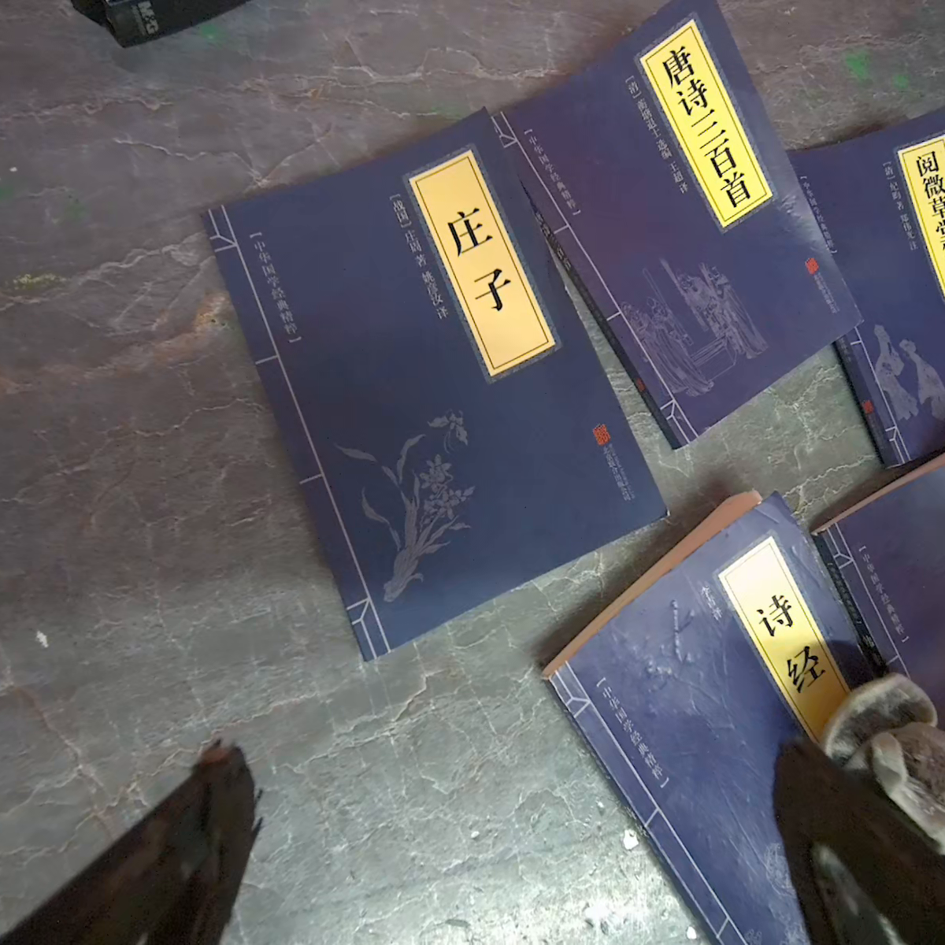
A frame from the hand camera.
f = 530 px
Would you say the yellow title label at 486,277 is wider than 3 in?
nope
